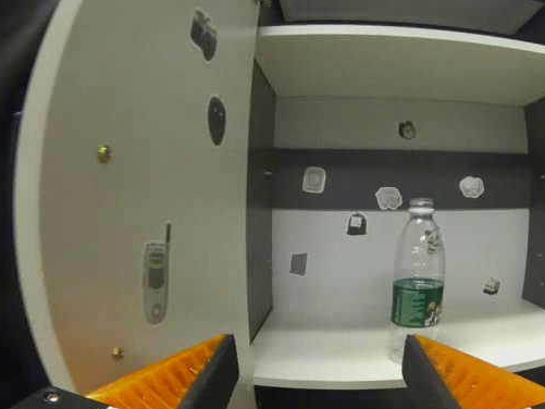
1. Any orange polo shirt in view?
no
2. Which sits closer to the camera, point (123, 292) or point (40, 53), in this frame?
point (40, 53)
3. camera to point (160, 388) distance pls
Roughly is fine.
about 11 cm
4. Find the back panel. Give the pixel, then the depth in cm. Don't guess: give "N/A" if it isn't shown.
(334, 269), 59 cm
